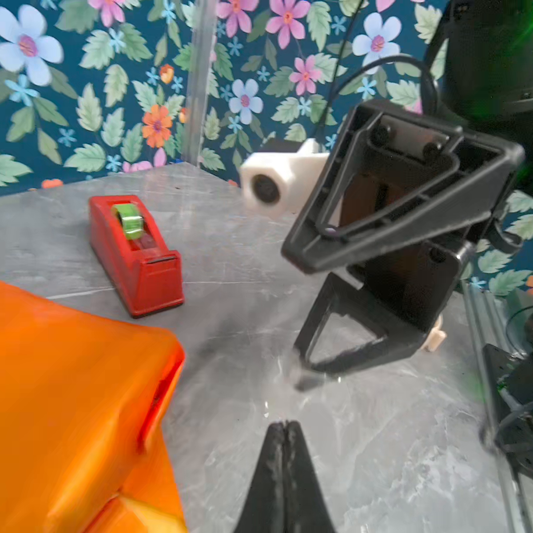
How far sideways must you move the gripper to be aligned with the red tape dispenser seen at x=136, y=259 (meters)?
left: 0.149 m
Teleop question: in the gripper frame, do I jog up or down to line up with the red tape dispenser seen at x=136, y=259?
down
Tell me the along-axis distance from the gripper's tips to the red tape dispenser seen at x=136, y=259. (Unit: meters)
0.217 m
